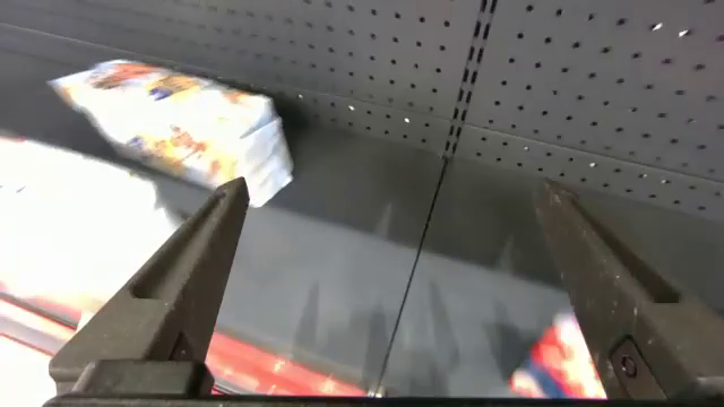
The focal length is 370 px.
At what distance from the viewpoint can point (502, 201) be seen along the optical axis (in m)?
0.422

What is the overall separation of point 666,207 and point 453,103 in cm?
27.0

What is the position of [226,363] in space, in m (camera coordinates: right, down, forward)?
(-0.110, 0.135, 0.316)

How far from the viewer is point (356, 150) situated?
1.560ft

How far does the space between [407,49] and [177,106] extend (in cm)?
24.5

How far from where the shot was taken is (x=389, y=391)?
0.947ft

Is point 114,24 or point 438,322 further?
point 114,24

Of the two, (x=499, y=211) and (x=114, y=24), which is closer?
(x=499, y=211)

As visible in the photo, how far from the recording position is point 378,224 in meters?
0.399

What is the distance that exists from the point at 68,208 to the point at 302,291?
193 millimetres

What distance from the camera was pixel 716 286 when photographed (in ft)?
1.161

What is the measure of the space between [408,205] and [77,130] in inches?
18.53

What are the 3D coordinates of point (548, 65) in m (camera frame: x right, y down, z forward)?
(0.189, -0.138, 0.365)

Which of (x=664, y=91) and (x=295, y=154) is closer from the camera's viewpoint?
(x=664, y=91)

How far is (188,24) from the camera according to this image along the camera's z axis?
0.502m

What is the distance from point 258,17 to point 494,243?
0.384 m

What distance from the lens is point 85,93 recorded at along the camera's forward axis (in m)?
0.380

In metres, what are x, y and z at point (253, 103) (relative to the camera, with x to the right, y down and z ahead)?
(-0.100, -0.098, 0.362)

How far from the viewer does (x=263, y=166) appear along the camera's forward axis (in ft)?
1.241

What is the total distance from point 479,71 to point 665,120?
0.188 m

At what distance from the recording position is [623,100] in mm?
364
